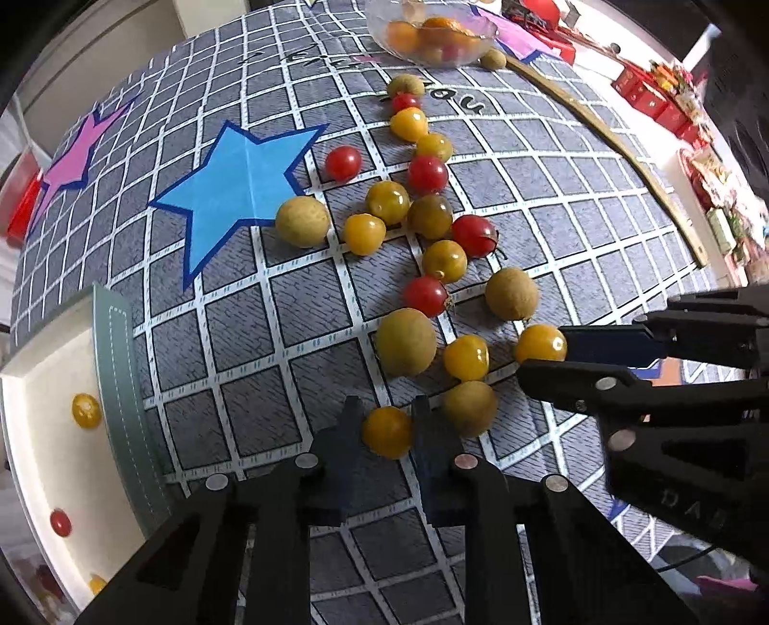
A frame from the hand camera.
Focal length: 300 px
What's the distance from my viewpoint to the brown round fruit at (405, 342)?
11.3 cm
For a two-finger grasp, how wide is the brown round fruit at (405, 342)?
2.4 cm
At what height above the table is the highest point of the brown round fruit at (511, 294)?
2.1 cm
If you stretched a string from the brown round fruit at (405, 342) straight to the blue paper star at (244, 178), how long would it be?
13.7 cm
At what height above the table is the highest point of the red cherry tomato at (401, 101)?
1.6 cm
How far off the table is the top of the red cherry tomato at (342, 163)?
1.6 cm
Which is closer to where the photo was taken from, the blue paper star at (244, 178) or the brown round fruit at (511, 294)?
The brown round fruit
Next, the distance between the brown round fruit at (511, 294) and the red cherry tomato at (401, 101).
14.1 cm
